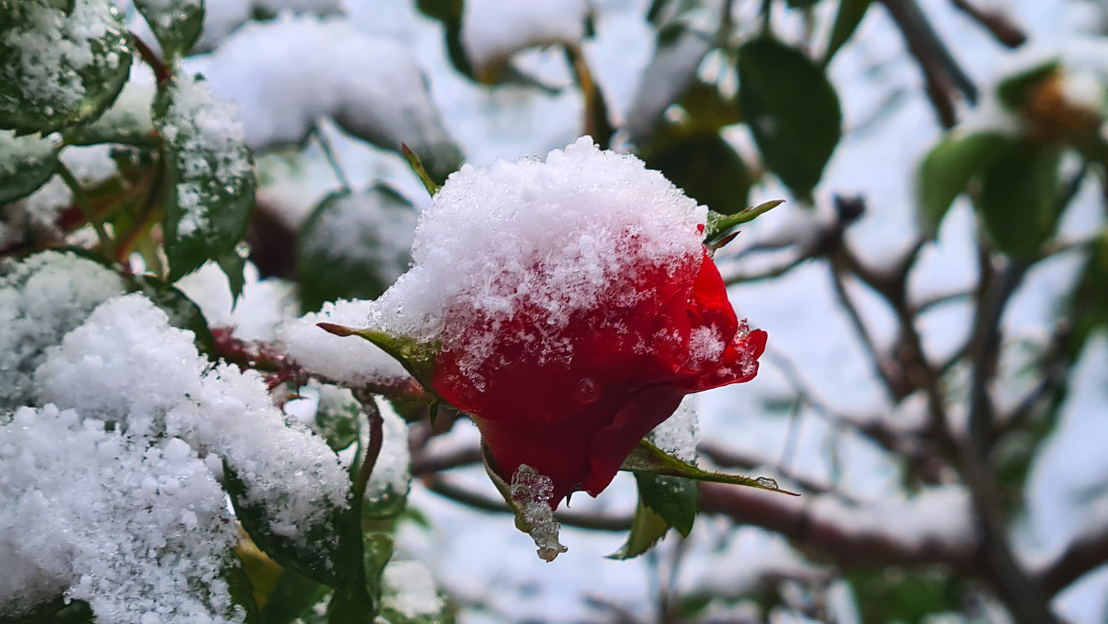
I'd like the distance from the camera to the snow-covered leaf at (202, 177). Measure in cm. 16.3 centimeters
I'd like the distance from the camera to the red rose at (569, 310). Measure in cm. 12.7 centimeters
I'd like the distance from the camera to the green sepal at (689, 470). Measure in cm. 12.7 centimeters
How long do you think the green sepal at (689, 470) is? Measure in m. 0.025 meters
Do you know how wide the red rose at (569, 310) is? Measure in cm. 4.8 centimeters
